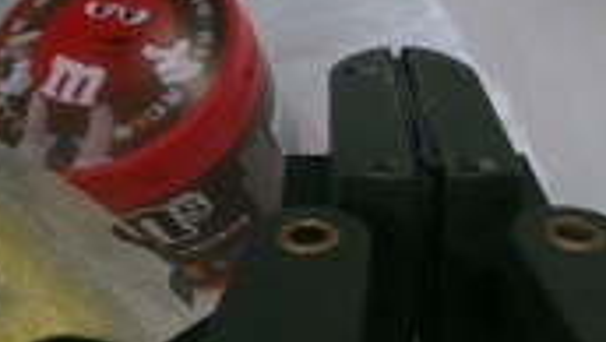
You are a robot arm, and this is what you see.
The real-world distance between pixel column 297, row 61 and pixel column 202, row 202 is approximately 8.4 cm.
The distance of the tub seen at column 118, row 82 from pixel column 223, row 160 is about 2.9 cm.
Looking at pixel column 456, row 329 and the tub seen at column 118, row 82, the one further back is the tub seen at column 118, row 82.
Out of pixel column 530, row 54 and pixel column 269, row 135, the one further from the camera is pixel column 530, row 54.
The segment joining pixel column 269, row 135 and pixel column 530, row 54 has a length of 9.5 cm.
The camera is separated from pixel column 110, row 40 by 17.0 cm.
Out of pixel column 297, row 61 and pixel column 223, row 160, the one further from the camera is pixel column 297, row 61.
